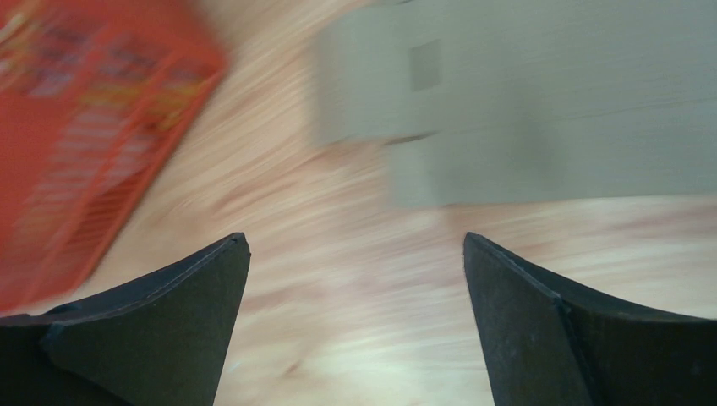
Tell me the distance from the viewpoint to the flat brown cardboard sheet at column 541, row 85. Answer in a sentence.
The distance from the camera to the flat brown cardboard sheet at column 541, row 85 is 0.216 m.
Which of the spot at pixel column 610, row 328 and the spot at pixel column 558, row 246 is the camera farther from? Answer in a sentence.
Of the two, the spot at pixel column 610, row 328 and the spot at pixel column 558, row 246, the farther is the spot at pixel column 558, row 246.
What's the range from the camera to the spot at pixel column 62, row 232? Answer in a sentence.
Relative to the camera, the spot at pixel column 62, row 232 sits at a depth of 0.347 m.
